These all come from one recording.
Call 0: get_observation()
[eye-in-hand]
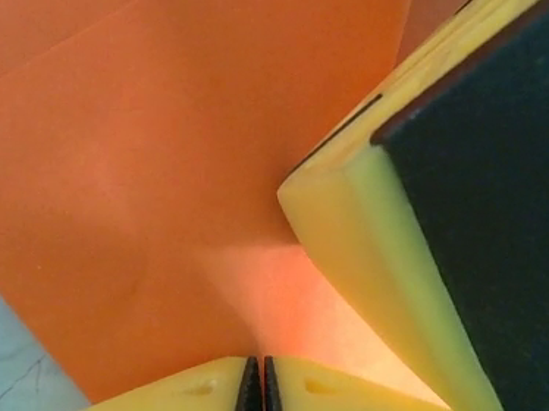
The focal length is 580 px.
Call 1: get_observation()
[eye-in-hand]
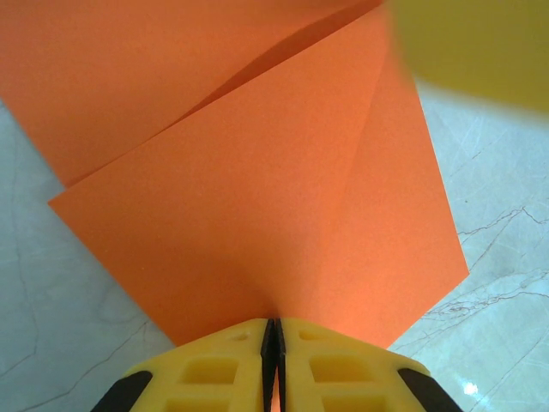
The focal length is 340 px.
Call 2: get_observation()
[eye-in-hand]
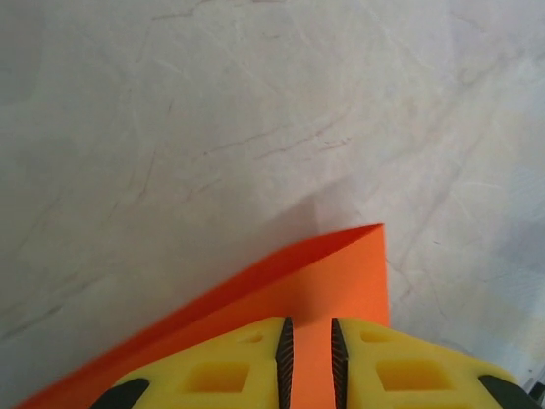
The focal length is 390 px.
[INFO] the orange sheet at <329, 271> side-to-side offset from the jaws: Right 4 mm
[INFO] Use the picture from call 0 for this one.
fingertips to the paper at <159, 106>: 47 mm
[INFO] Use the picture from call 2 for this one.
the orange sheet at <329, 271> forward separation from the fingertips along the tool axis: 9 mm
